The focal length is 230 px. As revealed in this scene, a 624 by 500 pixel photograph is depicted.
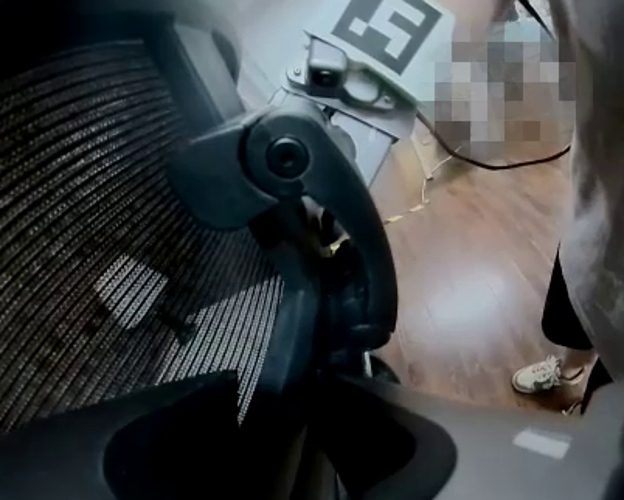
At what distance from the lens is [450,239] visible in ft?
4.236

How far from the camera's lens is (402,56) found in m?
0.133

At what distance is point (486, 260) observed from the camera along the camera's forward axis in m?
1.071

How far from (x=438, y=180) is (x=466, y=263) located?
0.855 metres

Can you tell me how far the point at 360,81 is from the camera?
5.90 inches

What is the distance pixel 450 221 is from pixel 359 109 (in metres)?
1.473

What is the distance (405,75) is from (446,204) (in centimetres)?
161.7

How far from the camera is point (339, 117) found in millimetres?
171

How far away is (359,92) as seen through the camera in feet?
0.504

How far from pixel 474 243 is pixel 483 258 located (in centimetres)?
12.4

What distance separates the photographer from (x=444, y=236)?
4.381 ft

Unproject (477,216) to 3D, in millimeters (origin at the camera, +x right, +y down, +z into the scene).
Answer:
(988, -199, 1278)

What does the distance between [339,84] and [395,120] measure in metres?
0.052

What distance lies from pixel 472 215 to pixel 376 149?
146.4cm

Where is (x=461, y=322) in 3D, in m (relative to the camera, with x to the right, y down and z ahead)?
(0.674, 0.313, 0.954)

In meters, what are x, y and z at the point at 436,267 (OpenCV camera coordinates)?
(0.683, 0.094, 1.228)

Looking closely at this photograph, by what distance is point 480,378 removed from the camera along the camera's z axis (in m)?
0.752

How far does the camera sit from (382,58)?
0.439ft
